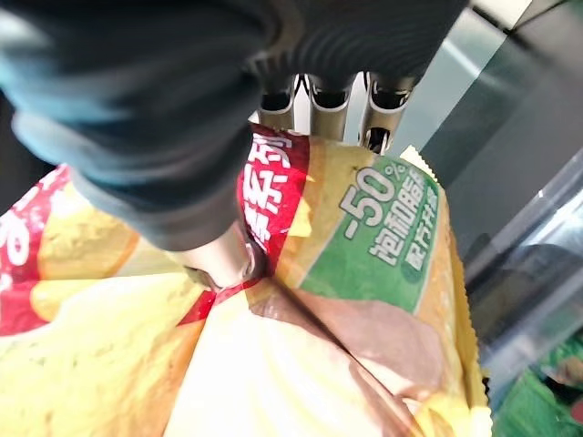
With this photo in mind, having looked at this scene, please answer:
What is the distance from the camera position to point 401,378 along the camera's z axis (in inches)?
3.35

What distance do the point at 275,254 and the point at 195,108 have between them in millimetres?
57

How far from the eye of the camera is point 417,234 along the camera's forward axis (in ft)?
0.348

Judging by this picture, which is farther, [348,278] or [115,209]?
[348,278]

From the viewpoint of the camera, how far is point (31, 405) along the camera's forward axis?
0.093m

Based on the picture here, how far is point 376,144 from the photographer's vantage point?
0.143 metres

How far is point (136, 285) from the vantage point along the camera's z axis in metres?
0.110

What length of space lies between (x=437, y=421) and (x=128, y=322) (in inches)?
4.13

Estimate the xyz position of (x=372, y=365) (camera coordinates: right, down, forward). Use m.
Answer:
(0.028, 0.040, 0.086)

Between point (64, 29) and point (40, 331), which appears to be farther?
point (40, 331)

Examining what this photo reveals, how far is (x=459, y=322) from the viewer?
0.356 feet

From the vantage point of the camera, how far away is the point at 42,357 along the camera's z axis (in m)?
0.100

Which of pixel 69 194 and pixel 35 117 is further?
pixel 69 194

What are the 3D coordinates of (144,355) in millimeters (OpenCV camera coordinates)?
(-46, 42, 99)

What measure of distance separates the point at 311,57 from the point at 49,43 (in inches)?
1.93

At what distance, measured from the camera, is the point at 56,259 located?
10.9cm

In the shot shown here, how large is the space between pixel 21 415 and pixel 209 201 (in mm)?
98

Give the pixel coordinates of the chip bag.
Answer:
[319,338]
